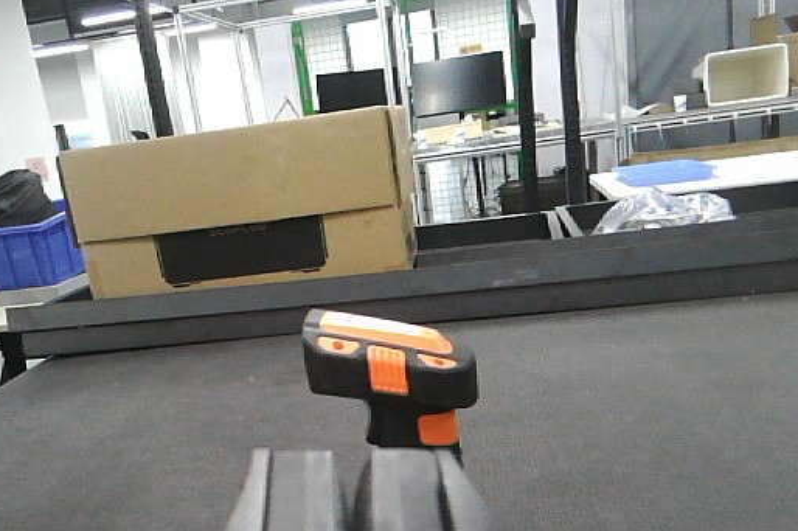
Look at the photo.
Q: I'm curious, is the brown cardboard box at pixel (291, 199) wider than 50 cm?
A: no
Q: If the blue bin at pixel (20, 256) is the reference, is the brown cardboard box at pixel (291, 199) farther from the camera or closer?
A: closer
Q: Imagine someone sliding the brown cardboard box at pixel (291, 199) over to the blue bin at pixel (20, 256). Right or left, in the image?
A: left
